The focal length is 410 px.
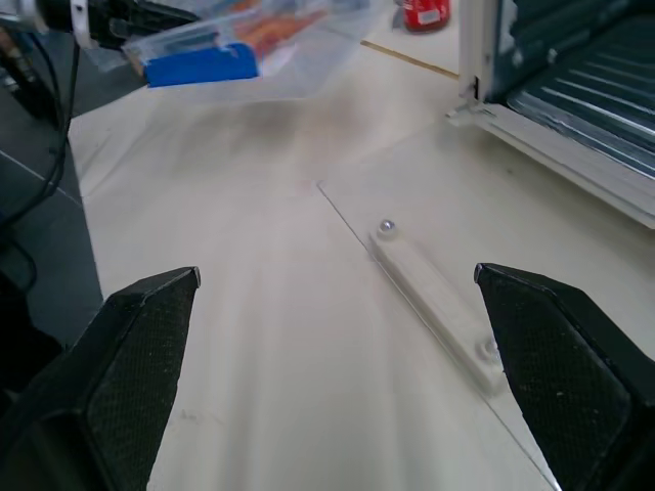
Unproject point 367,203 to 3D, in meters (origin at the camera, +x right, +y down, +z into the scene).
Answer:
(0.035, -0.031, 0.313)

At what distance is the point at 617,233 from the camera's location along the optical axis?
9.07 inches

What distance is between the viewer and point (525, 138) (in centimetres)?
26.8

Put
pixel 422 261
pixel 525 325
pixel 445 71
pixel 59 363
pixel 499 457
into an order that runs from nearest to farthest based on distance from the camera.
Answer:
1. pixel 59 363
2. pixel 525 325
3. pixel 499 457
4. pixel 422 261
5. pixel 445 71

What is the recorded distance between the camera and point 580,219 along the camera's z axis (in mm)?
245

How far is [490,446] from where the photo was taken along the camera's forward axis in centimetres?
18.1

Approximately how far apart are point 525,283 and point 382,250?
0.587 feet

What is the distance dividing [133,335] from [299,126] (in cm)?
37.4

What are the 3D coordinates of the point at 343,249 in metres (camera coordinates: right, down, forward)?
(0.015, 0.004, 0.288)

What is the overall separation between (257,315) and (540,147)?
215mm

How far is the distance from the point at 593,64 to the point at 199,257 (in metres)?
0.331

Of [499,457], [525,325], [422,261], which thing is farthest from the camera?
[422,261]

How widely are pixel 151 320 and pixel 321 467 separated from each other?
0.158 meters

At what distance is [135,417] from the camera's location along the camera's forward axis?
0.218 ft

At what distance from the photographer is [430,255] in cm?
26.2

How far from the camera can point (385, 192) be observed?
314 mm

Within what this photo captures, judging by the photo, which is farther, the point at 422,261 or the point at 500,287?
the point at 422,261

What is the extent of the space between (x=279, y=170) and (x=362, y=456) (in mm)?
257

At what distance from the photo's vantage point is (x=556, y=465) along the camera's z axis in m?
0.070

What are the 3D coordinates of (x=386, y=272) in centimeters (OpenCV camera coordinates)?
(4.2, 1.9, 26.3)

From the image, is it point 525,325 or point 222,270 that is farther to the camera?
point 222,270

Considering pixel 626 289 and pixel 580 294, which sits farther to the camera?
pixel 626 289

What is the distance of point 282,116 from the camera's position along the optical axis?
43.9 centimetres
